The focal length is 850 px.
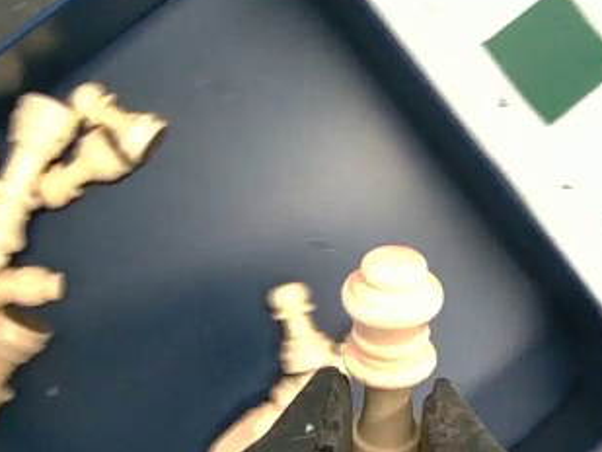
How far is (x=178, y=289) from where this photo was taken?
0.274 m

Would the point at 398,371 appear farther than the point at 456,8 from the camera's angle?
No

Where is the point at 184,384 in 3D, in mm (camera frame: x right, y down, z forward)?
(-37, 51, 273)

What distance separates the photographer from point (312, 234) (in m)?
0.276

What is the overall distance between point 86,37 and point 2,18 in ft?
0.130

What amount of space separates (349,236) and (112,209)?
75 millimetres

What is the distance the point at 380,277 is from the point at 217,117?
0.161 metres

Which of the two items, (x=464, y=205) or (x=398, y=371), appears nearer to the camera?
(x=398, y=371)

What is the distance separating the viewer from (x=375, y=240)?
10.85 inches

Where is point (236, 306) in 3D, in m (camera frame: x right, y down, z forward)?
(-0.020, 0.026, 0.275)

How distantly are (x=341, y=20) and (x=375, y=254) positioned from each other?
15.6 cm

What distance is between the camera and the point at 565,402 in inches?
10.64

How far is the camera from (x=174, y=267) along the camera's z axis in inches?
10.81

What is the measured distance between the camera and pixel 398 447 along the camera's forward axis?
133 millimetres

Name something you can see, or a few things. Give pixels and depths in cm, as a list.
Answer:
- tray (172, 108): 27.6 cm

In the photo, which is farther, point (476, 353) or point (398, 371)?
point (476, 353)

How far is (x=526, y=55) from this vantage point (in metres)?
0.279

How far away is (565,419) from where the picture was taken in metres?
0.259
